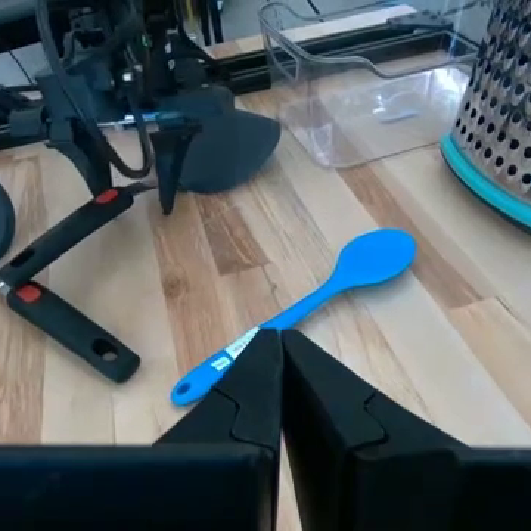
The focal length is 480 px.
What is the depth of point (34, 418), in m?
0.29
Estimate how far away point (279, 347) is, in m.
0.09
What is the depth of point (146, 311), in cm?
34.3
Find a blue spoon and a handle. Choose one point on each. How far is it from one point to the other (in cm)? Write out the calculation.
Blue spoon: at (376, 257), depth ~ 33.7 cm
Handle: at (46, 310), depth ~ 32.6 cm
Offset in the image plane ~ 23.1 cm
Depth offset = 33.7 - 32.6 = 1.1 cm
Straight-line distance = sqrt(offset in the image plane**2 + depth offset**2) = sqrt(23.1**2 + 1.1**2) = 23.1 cm
